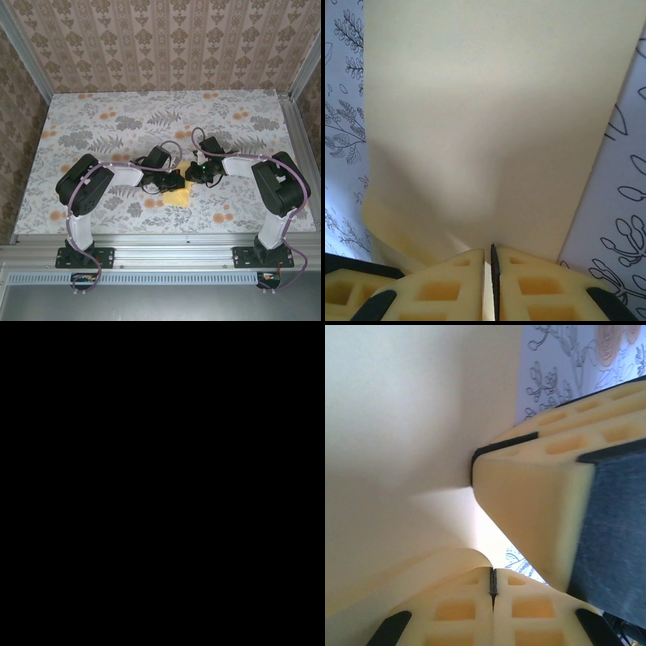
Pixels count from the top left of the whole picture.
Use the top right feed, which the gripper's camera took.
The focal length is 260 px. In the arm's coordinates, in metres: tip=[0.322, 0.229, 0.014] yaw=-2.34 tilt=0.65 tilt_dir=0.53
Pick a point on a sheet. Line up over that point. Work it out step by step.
Sheet: pixel (491, 100)
Spot straight below the gripper: (492, 257)
Error right in the picture ≈ 0.002 m
Error up in the picture ≈ 0.056 m
Picture right, in the arm's axes = (cos(yaw), sin(yaw)) = (cos(-2.34), sin(-2.34)) = (-0.696, -0.718)
Picture up, in the arm's axes = (-sin(yaw), cos(yaw)) = (0.718, -0.696)
Move = error right * picture right + error up * picture up = 0.002 * (-0.696, -0.718) + 0.056 * (0.718, -0.696) = (0.039, -0.040) m
New position = tip + move = (0.322, 0.229) + (0.039, -0.040) = (0.361, 0.189) m
Distance to move = sqrt(0.039^2 + (-0.040)^2) = 0.056 m
Lined up already (within 0.02 m)? 0.056 >= 0.02, so no
